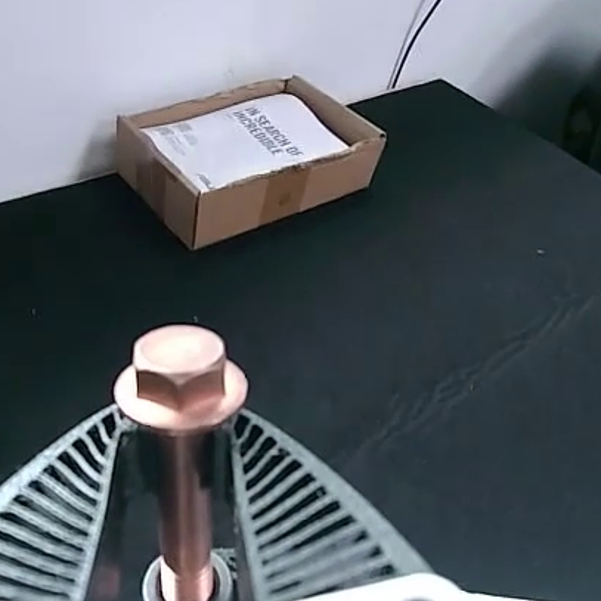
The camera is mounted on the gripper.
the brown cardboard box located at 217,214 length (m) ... 0.200
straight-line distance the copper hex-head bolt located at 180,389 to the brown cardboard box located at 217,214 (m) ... 0.361
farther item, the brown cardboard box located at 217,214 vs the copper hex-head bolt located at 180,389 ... brown cardboard box
